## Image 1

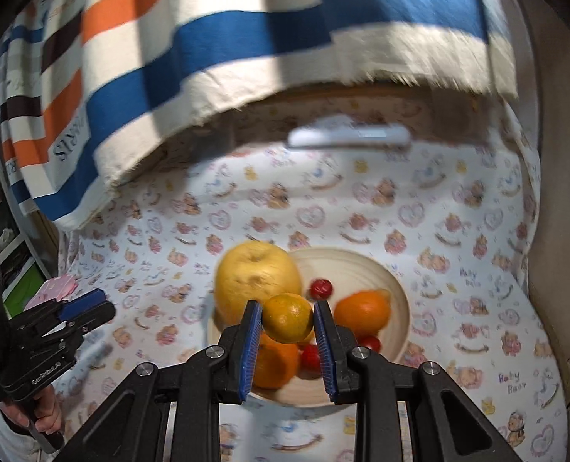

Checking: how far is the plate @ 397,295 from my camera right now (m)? Roughly 0.212 m from the viewpoint.
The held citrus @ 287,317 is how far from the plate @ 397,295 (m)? That's roughly 0.149 m.
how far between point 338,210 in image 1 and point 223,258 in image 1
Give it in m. approx 0.154 m
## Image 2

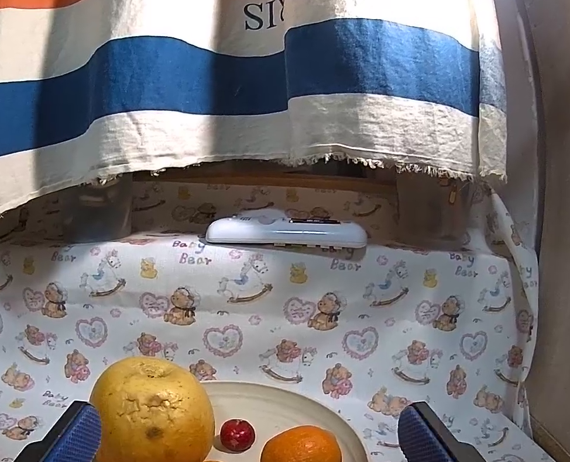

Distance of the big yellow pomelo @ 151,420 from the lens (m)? Roughly 0.167 m from the viewpoint.
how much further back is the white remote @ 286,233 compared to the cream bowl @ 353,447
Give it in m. My estimate is 0.090 m.
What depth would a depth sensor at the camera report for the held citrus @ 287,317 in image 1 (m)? 0.117 m, roughly.
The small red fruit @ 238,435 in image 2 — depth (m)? Maybe 0.224 m.
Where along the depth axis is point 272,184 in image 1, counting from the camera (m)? It's about 0.287 m away.
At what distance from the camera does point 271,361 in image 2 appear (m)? Maybe 0.321 m.
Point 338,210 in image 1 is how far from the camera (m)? Somewhere near 0.289 m.
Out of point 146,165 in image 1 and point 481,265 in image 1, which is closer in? That's point 481,265 in image 1.
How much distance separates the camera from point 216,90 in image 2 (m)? The camera is 0.321 m from point 216,90 in image 2.
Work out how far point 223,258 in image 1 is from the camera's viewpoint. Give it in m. Roughly 0.217 m.
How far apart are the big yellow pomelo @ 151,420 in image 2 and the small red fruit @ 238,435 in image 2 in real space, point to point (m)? roughly 0.082 m
